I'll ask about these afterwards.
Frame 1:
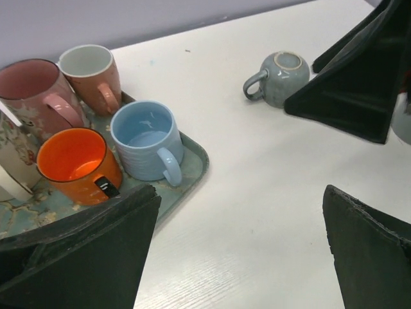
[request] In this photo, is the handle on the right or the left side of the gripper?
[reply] left
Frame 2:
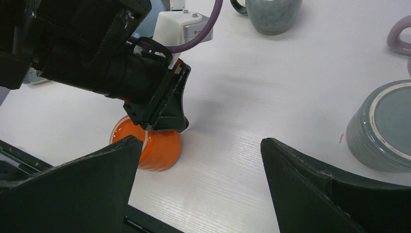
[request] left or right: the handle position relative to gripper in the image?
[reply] right
